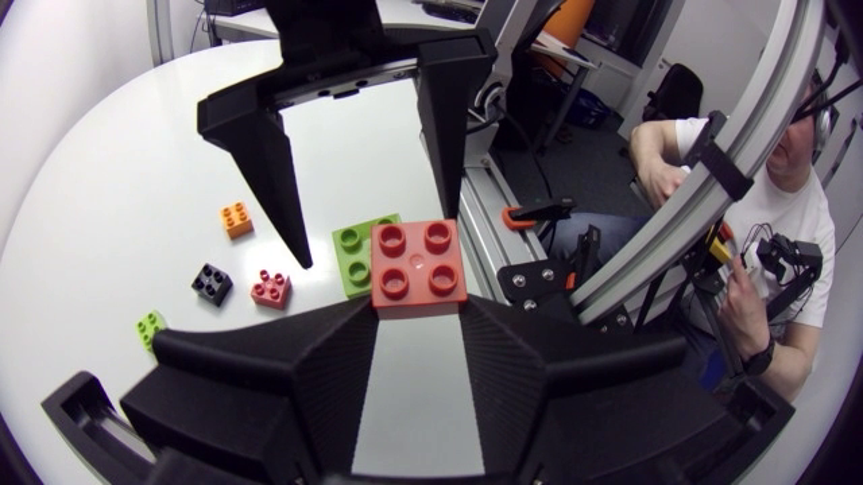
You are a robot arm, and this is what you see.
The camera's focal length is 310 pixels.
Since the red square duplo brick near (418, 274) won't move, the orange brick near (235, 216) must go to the right in the image to meet it.
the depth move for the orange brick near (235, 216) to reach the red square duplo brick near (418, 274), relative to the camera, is closer
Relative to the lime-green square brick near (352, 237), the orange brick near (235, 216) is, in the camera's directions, 173 mm left, 12 mm up and 160 mm forward.
